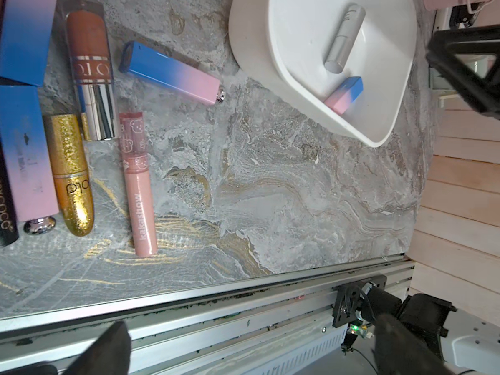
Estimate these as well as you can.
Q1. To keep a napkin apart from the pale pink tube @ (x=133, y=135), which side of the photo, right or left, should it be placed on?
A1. right

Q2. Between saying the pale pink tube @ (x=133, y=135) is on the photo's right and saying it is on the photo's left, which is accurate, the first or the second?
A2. the second

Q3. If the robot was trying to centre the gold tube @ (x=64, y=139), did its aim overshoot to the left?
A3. no

